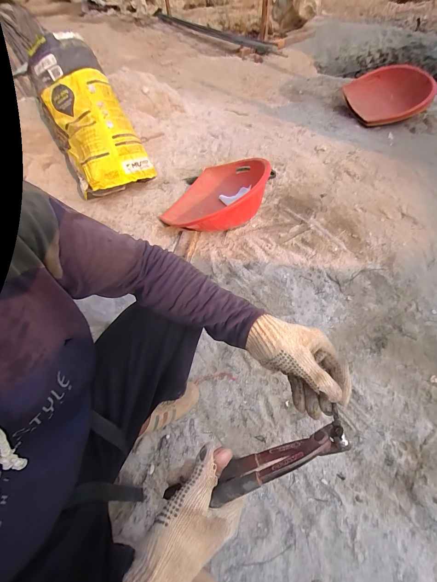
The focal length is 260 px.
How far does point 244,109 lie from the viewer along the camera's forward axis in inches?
74.45

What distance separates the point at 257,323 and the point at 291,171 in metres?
1.184

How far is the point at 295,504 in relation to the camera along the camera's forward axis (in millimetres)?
562

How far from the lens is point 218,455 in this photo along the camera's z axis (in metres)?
0.286

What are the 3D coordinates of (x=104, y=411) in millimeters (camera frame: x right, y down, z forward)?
(-194, 205, 442)

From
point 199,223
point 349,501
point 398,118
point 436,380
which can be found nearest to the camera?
point 349,501

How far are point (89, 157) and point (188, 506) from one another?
130.8 cm

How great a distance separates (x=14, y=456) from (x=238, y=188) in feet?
3.714

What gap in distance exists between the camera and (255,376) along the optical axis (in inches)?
28.22

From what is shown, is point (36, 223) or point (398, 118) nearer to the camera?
point (36, 223)

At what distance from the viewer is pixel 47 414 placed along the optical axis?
0.933 ft

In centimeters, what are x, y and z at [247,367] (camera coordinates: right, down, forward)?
(8.2, 21.7, 73.6)

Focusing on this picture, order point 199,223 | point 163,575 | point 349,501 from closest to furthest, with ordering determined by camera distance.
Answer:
point 163,575 → point 349,501 → point 199,223

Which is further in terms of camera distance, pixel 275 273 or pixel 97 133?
pixel 97 133

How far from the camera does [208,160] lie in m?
1.465

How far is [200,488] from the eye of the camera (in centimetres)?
26.2

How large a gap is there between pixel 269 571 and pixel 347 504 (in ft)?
0.677

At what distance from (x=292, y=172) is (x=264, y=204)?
0.927 feet

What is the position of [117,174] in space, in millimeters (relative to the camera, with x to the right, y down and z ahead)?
(-468, -536, 1197)

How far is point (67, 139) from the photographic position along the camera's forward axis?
1.202 meters

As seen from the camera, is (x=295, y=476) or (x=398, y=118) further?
(x=398, y=118)

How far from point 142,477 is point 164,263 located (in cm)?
52.8

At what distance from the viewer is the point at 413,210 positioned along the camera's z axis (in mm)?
1077
